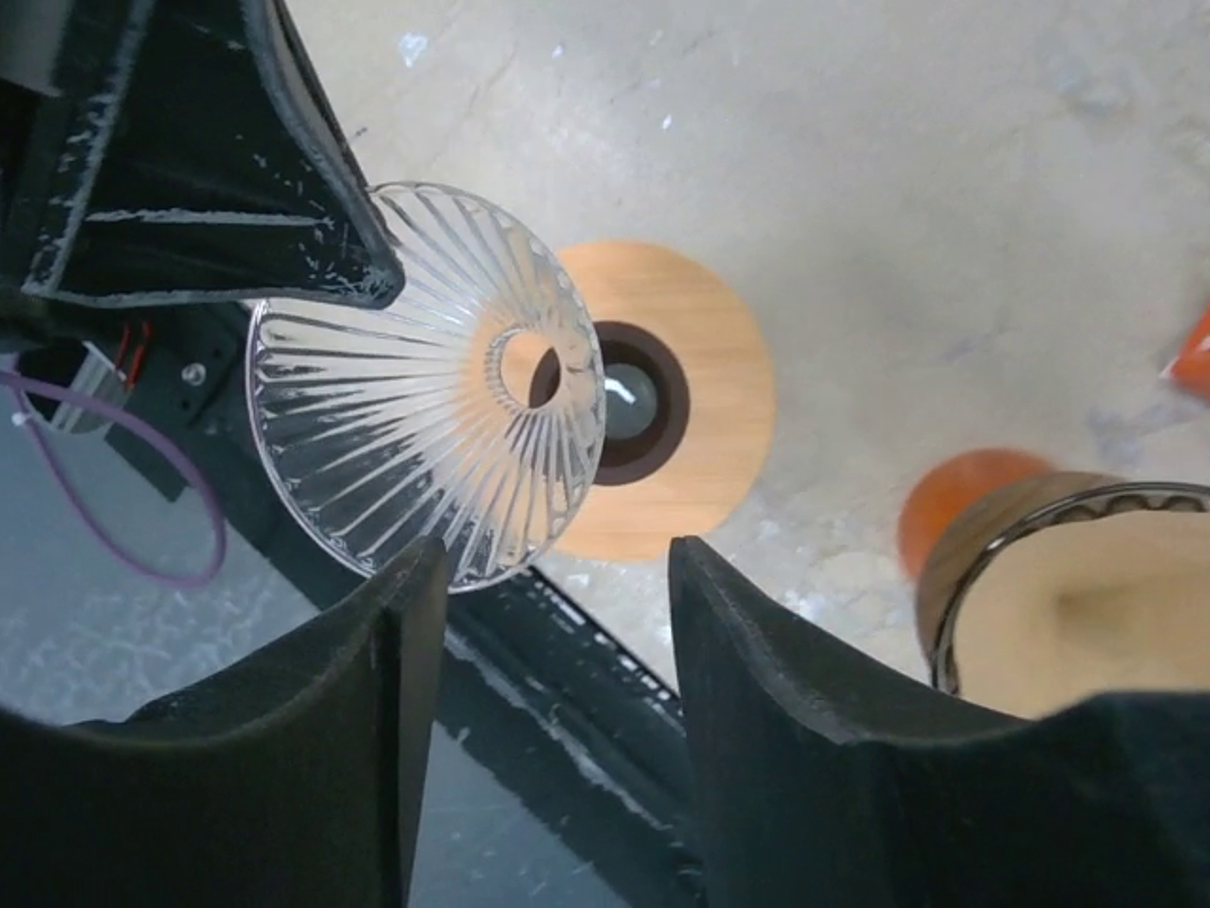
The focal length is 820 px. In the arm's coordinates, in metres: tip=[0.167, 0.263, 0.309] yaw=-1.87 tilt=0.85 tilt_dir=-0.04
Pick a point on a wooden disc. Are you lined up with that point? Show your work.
Wooden disc: pixel (647, 288)
Spot straight below the gripper: (682, 474)
Error right in the picture ≈ -0.013 m
Error up in the picture ≈ 0.068 m
Picture right, in the arm's axes = (cos(yaw), sin(yaw)) = (cos(-1.87), sin(-1.87)) = (-0.295, -0.956)
Picture up, in the arm's axes = (-sin(yaw), cos(yaw)) = (0.956, -0.295)
Move = error right × picture right + error up × picture up = -0.013 × (-0.295, -0.956) + 0.068 × (0.956, -0.295) = (0.069, -0.008) m
New position = tip + move = (0.167, 0.263) + (0.069, -0.008) = (0.236, 0.255) m
Length of the move = √(0.069² + (-0.008)²) = 0.069 m
Lined up (within 0.02 m)? 0.069 ≥ 0.02, so no
